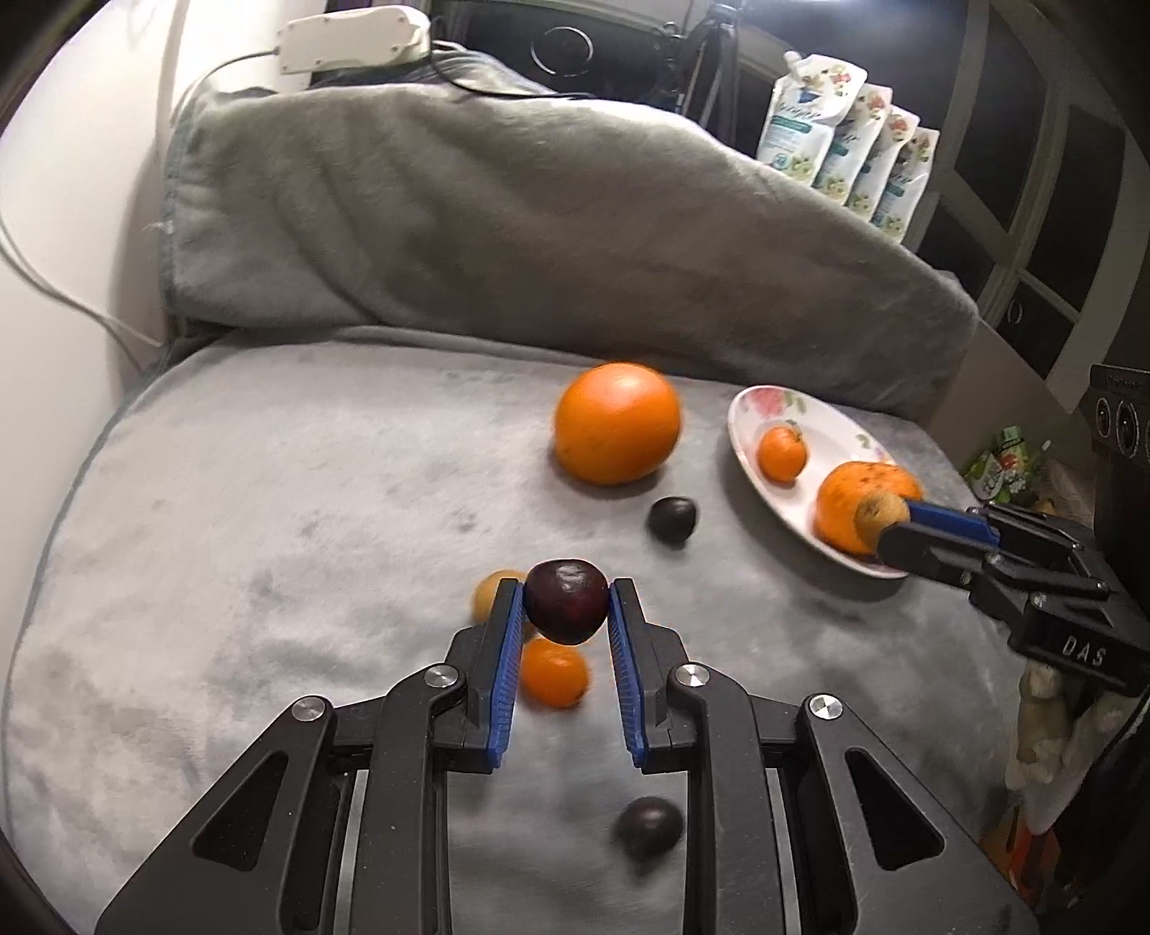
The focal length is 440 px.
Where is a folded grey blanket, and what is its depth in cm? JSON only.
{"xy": [504, 216], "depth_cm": 24.9}
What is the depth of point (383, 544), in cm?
18.9
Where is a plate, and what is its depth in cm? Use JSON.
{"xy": [842, 432], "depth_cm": 32.1}
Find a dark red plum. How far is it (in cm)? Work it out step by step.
Pixel: (566, 601)
Opposite edges: (522, 602), (609, 602)
Size in the image = 609 - 522 = 87 px
Actual size ≈ 2.3 cm
Depth = focal length * actual size / size in the image = 440 * 2.3 / 87 = 11.6 cm
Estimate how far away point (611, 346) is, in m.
0.34
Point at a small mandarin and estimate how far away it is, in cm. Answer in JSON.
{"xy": [552, 673], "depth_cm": 15.0}
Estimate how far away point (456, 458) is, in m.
0.24
